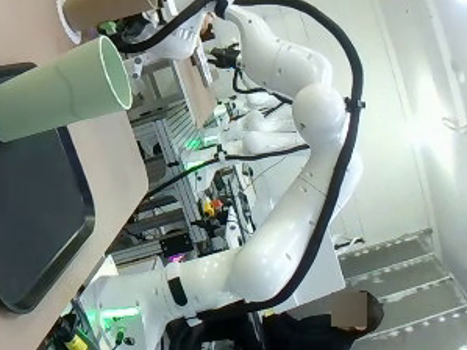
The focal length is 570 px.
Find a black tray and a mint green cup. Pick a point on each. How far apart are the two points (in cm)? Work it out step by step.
Black tray: at (17, 194), depth ≈ 65.9 cm
Mint green cup: at (69, 89), depth ≈ 59.0 cm
Gap across the image ≈ 13.2 cm
Depth gap = 65.9 − 59.0 = 6.9 cm
Straight-line distance = √(gap across the image² + depth gap²) = √(13.2² + 6.9²) = 14.9 cm
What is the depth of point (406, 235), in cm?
516.6
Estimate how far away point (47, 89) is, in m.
0.60
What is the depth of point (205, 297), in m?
1.09
